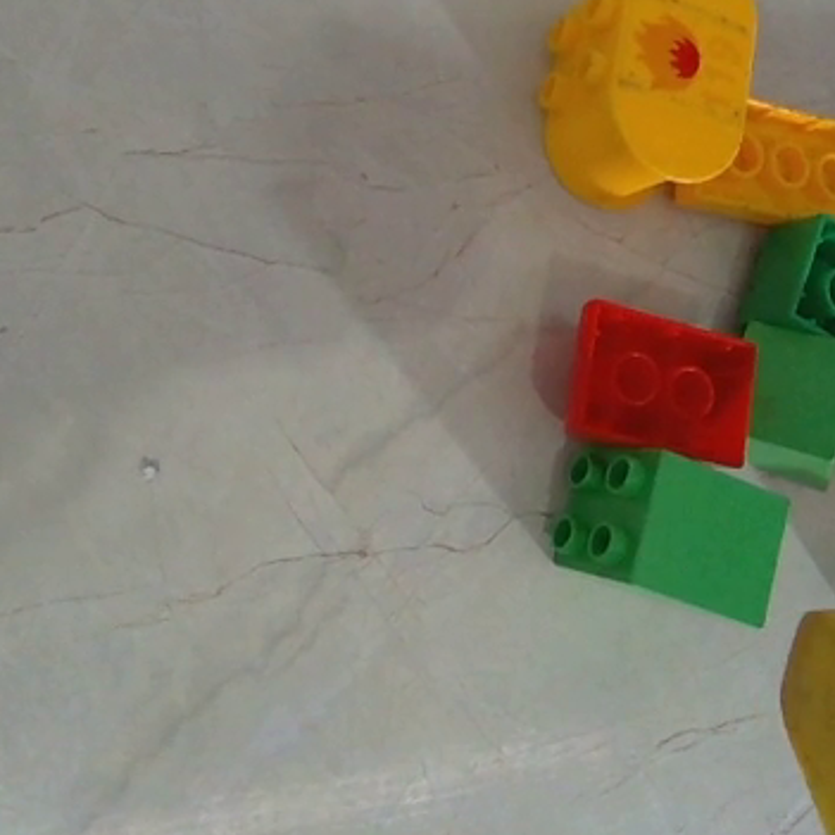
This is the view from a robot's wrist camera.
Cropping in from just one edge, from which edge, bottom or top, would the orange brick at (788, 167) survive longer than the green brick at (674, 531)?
bottom

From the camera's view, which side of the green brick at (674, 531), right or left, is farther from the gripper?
right

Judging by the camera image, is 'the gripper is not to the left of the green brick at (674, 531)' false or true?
false

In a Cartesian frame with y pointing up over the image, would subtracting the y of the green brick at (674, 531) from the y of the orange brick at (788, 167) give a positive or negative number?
positive

